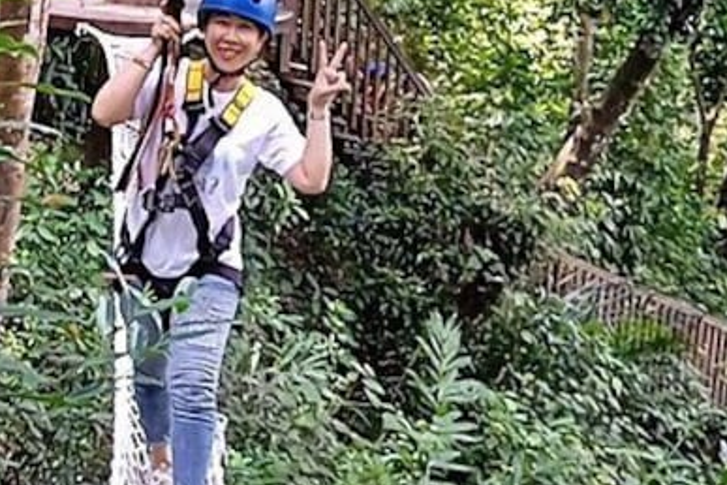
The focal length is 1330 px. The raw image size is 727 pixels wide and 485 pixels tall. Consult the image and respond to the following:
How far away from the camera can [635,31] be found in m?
7.57

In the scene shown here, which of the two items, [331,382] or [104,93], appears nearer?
[104,93]

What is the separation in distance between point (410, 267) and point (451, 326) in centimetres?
67

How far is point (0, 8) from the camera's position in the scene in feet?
8.44

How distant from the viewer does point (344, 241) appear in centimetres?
587

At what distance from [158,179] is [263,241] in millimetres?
3104

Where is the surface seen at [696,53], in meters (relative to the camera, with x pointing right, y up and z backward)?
(2.27, 1.30, -9.33)

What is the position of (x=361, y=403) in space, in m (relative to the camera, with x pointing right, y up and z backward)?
(-0.01, -0.57, -4.86)

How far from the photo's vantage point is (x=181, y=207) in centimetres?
233

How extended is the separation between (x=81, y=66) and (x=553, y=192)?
235 cm

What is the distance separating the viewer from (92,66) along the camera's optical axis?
5.33 metres

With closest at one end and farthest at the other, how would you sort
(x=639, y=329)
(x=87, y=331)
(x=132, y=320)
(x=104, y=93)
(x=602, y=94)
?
(x=132, y=320)
(x=104, y=93)
(x=87, y=331)
(x=639, y=329)
(x=602, y=94)

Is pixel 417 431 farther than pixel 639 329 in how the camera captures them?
No

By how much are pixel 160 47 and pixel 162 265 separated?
384 mm

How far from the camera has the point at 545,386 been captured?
18.3 ft

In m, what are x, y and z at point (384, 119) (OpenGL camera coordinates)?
(0.09, 0.54, -5.86)

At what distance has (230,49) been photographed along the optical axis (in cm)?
236

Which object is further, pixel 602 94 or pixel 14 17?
pixel 602 94

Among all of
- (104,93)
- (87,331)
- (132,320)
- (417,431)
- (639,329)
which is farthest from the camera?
(639,329)

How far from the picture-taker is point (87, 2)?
480 centimetres

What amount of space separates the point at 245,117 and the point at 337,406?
1.94 m

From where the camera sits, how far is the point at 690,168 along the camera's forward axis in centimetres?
947

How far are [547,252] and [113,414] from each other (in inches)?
145
